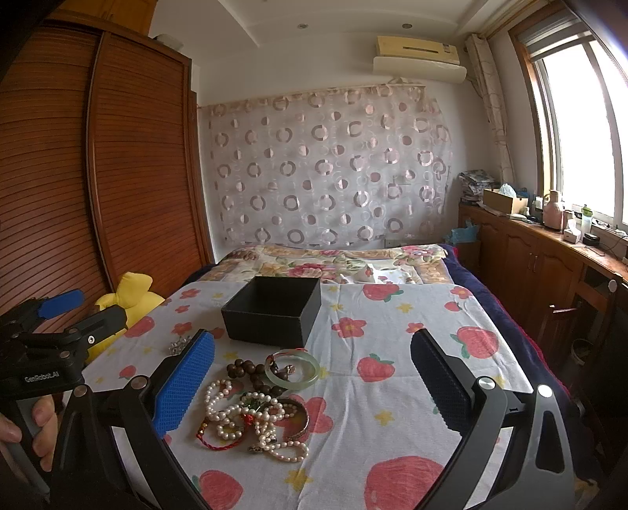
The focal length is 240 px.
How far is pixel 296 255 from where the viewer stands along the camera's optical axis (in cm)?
150.1

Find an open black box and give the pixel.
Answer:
[275,312]

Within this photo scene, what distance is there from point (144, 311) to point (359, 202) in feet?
6.184

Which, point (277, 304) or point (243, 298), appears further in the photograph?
point (277, 304)

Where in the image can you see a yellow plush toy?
(130, 294)

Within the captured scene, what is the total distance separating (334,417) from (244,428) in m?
0.098

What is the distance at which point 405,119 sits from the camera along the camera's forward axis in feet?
5.714

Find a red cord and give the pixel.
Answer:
[220,441]

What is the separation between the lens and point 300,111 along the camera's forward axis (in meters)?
1.849

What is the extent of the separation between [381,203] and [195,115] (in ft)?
6.529

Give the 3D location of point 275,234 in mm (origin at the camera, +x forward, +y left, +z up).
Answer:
(2291, 356, 295)

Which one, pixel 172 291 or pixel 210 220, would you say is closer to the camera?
pixel 172 291

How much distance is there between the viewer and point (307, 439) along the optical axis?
197 mm

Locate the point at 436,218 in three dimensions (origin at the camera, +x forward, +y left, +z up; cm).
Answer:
(200.6, -114.5, 42.6)

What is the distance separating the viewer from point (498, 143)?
139.4 centimetres

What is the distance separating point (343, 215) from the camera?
2.157 metres

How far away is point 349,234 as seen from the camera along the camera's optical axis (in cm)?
221.0

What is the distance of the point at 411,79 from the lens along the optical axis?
159.4cm

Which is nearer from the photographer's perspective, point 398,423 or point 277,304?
point 398,423

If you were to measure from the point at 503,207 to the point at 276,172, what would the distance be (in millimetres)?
1916

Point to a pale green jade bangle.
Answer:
[293, 369]
